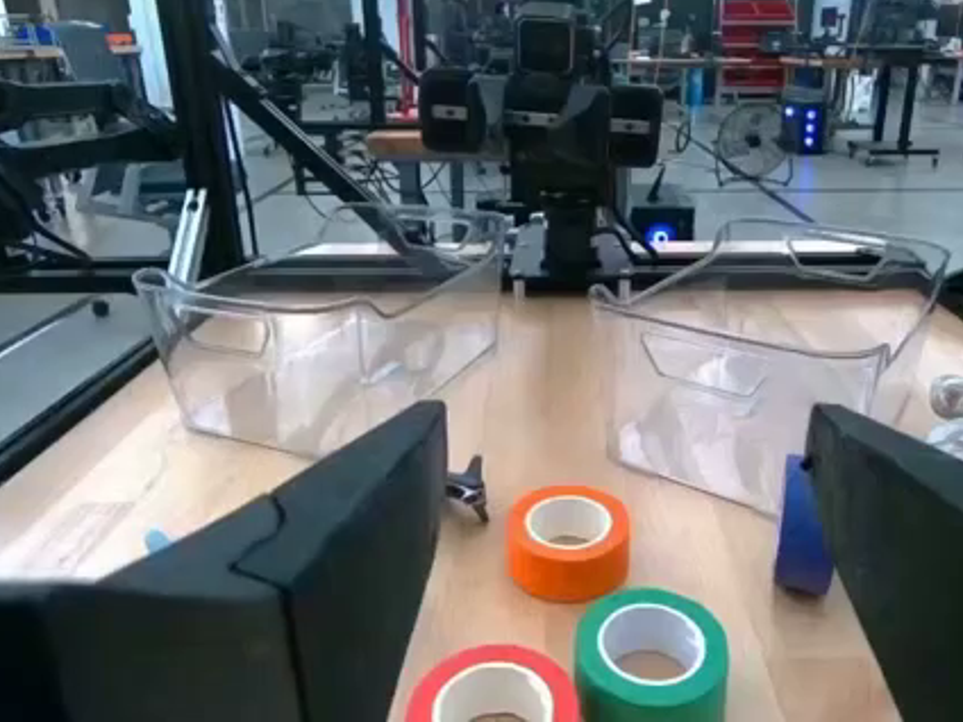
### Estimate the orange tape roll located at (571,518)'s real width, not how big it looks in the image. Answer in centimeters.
Roughly 5.6 cm.

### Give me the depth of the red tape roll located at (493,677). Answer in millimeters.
About 277 mm.

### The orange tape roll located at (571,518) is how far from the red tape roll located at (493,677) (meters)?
Roughly 0.107 m in a straight line.

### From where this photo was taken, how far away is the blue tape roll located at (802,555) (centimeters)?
The depth is 32.8 cm.

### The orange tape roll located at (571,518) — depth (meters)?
It's 0.374 m away.

